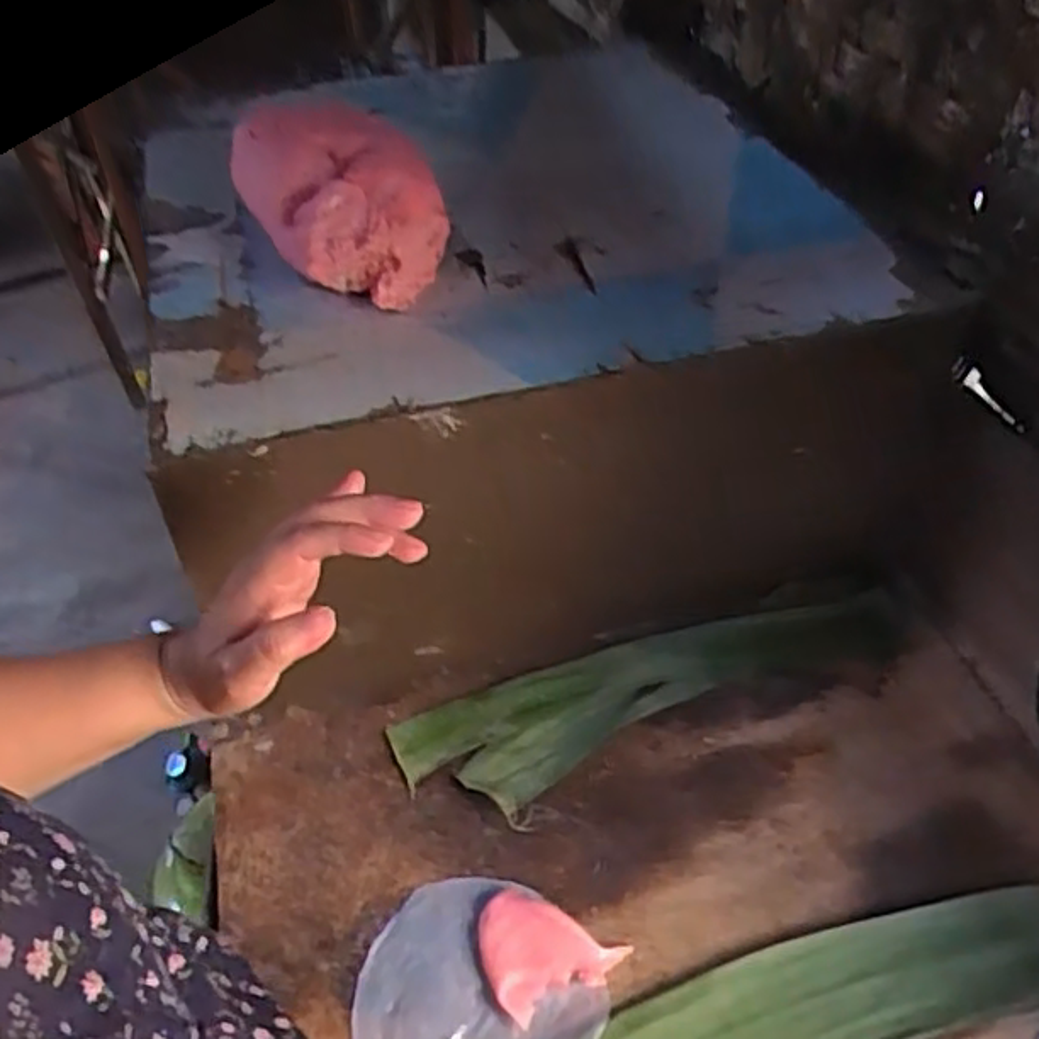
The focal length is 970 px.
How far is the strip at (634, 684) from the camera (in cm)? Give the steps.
Opposite edges: (410, 791), (894, 609)
Physical span ~ 38.0 cm
Span in pixels = sqrt((894 - 410)**2 + (791 - 609)**2) = 517 px
Distance = focal length * physical span / span in pixels = 970 * 38.0 / 517 = 71.3 cm
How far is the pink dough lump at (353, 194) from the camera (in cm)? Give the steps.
Opposite edges: (238, 194), (442, 194)
Physical span ~ 14.2 cm
Span in pixels = 442 - 238 = 204 px
Distance = focal length * physical span / span in pixels = 970 * 14.2 / 204 = 67.5 cm
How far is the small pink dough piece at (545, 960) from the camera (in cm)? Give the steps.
Opposite edges: (478, 915), (606, 984)
Physical span ~ 8.5 cm
Span in pixels = sqrt((606 - 478)**2 + (984 - 915)**2) = 145 px
Distance = focal length * physical span / span in pixels = 970 * 8.5 / 145 = 56.9 cm
